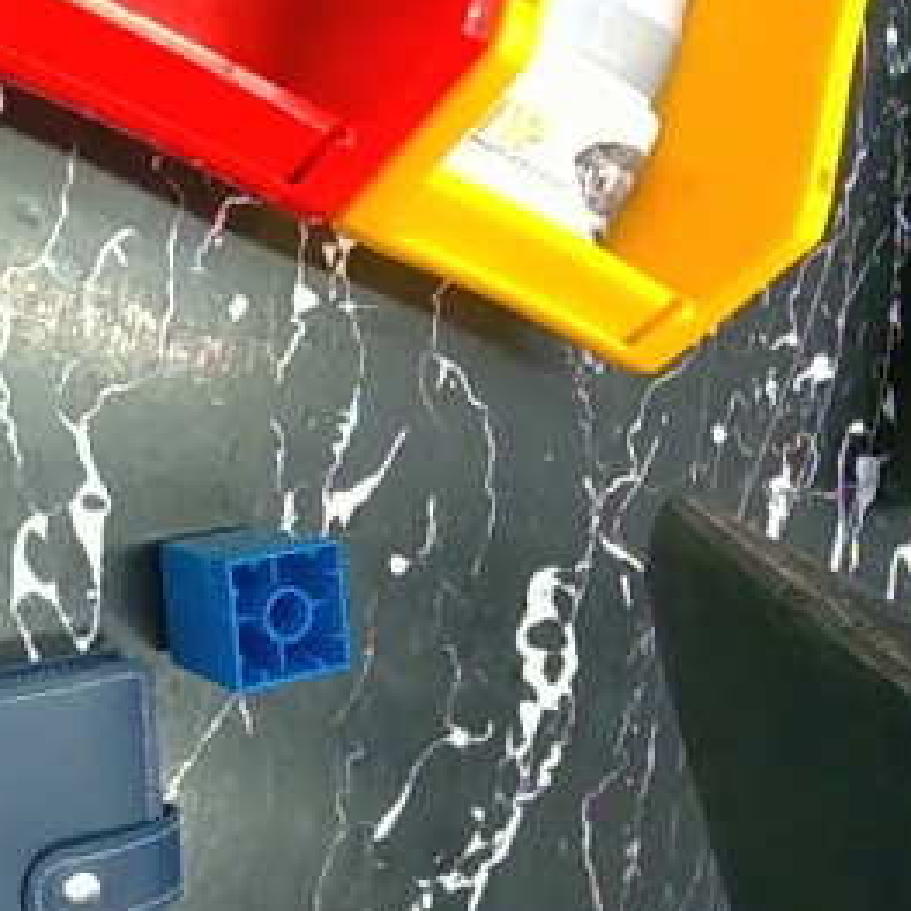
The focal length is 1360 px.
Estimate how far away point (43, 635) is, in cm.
34.2
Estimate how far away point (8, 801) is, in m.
0.318
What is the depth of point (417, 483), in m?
0.399
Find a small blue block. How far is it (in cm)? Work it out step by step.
Location: (251, 600)
Edge pixels: (167, 620), (349, 598)
Span in the image = √((349 − 167)² + (620 − 598)²) = 183 px
True span ≈ 4.7 cm
Distance from the camera = focal length × true span / span in the image = 1360 × 4.7 / 183 = 34.9 cm
